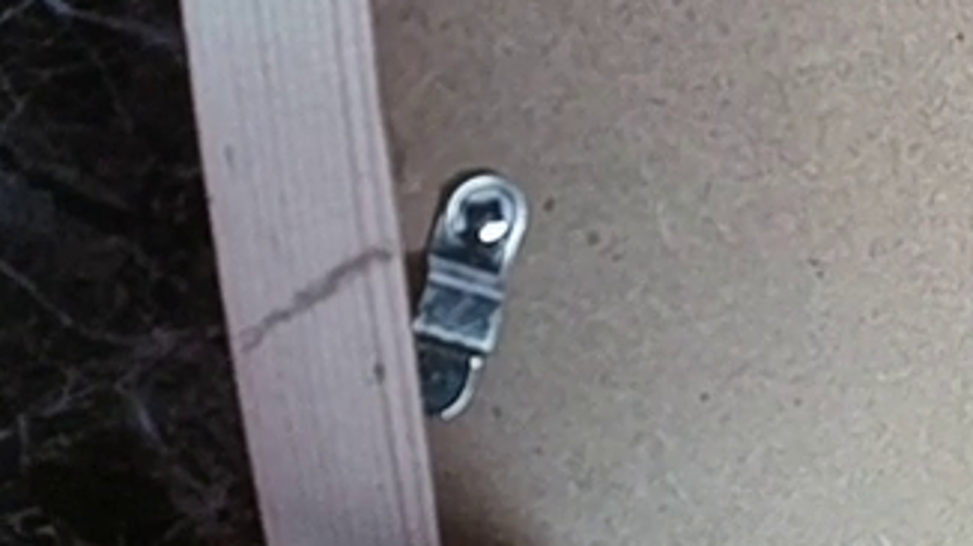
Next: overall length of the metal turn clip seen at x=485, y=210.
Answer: 2.5 cm
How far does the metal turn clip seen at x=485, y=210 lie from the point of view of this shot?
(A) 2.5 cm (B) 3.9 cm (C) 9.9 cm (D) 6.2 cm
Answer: C
